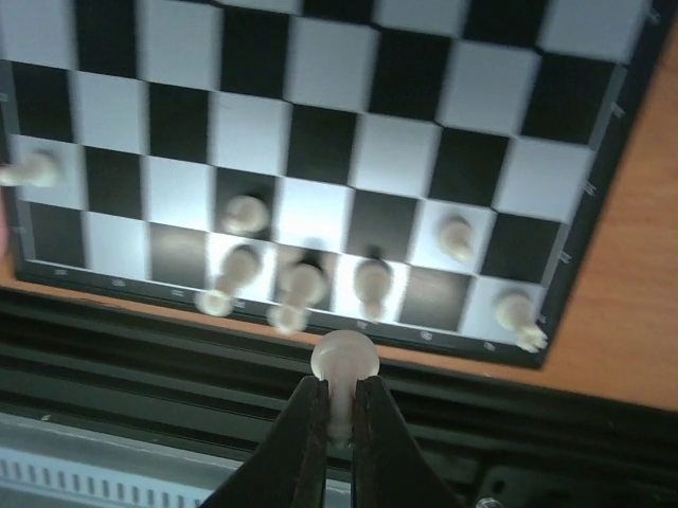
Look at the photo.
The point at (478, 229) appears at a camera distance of 18 cm.
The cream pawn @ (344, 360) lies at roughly 11 cm from the camera.
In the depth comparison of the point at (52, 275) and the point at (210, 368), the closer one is the point at (52, 275).
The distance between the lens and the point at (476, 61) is 16 cm.
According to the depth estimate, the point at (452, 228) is 18 cm from the camera.
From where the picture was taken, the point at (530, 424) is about 25 cm away.
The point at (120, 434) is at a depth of 27 cm.
